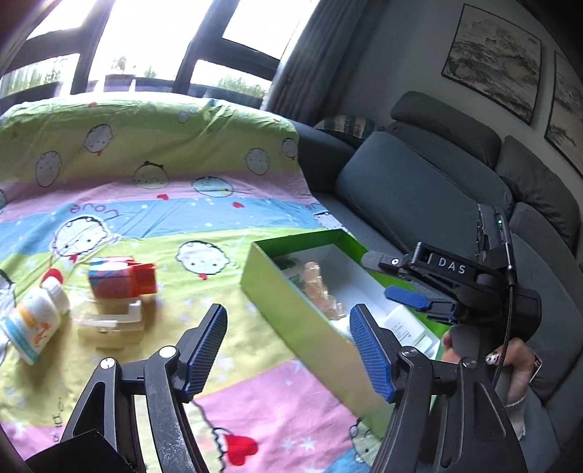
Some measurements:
If I drew a straight line from point (x=267, y=282) to point (x=159, y=139), how long would it be, in inches? Answer: 18.2 inches
camera distance: point (x=159, y=139) less than point (x=378, y=378)? Reply YES or NO. Answer: NO
Between point (x=378, y=378) and point (x=441, y=372), what's the distance, in inches? Answer: 1.0 inches
How far away from the viewer does point (x=267, y=282) sit, in inches? Answer: 9.9 inches
Point (x=441, y=372) or point (x=113, y=298), farther from camera? Answer: point (x=113, y=298)
Is the distance from the camera to point (x=128, y=253) greater than the distance to point (x=214, y=248)? Reply YES or NO. Answer: NO
